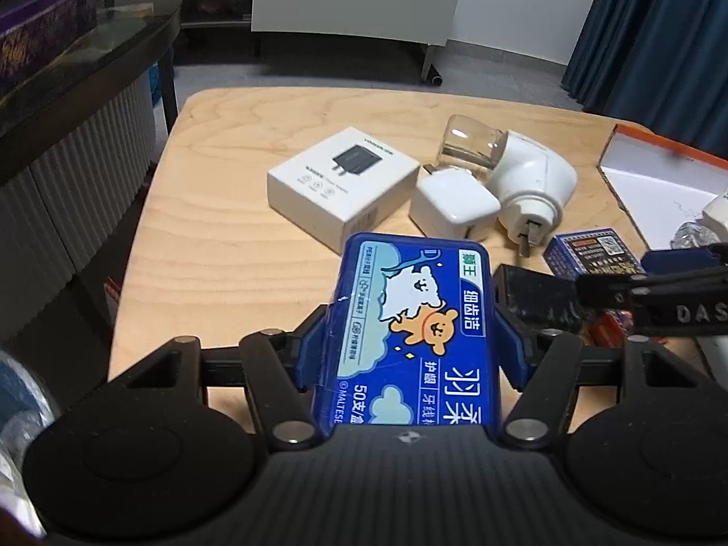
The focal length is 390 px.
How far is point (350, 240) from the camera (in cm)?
15.2
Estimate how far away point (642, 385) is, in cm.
6.7
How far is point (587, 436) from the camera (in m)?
0.054
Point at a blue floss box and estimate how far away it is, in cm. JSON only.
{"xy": [409, 352], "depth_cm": 11.8}
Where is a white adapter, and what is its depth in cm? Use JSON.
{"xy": [450, 204], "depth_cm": 21.5}
